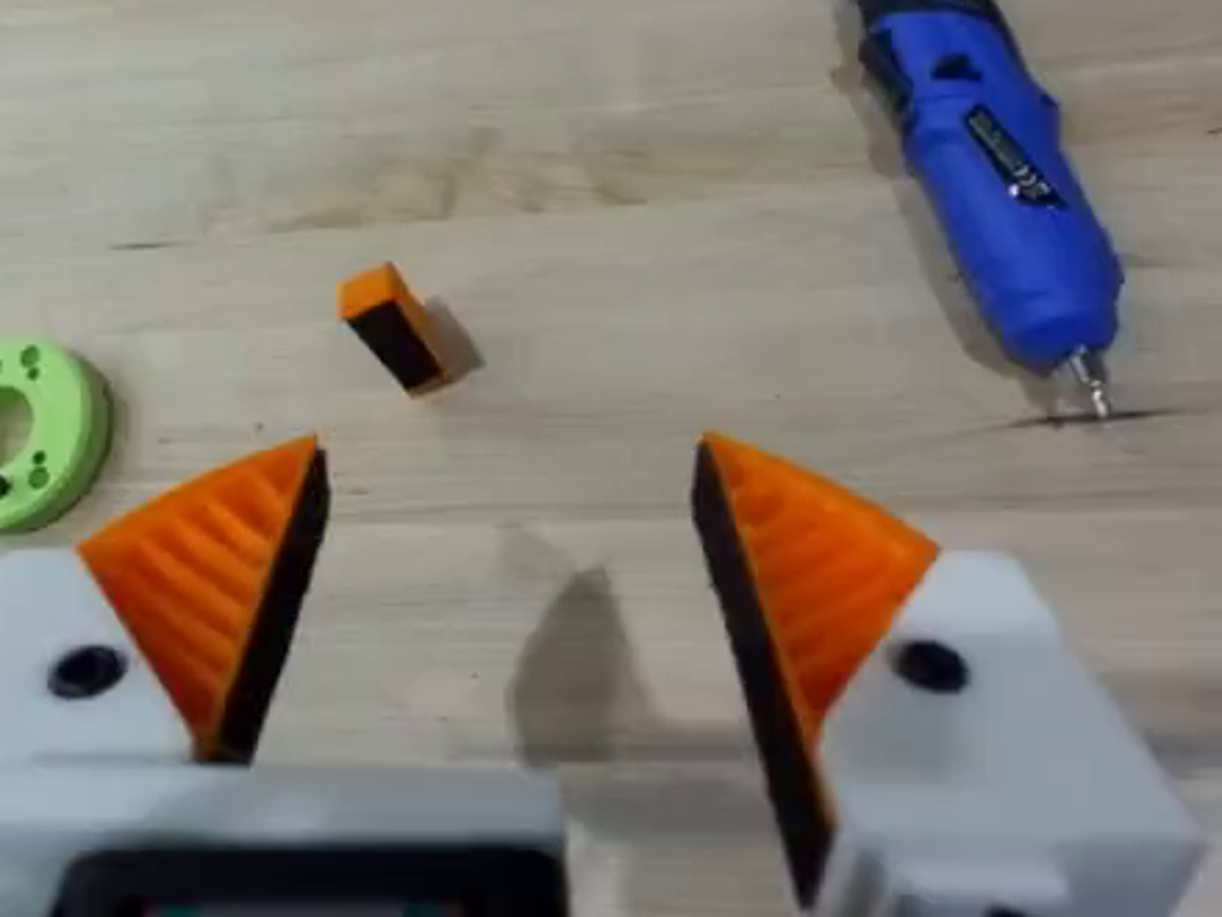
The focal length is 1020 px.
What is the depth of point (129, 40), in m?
0.522
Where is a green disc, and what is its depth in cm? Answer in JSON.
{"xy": [6, 432], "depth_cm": 46.1}
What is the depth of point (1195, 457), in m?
0.362
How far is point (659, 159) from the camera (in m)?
0.440
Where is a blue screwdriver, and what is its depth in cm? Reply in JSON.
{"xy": [976, 140], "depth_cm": 37.2}
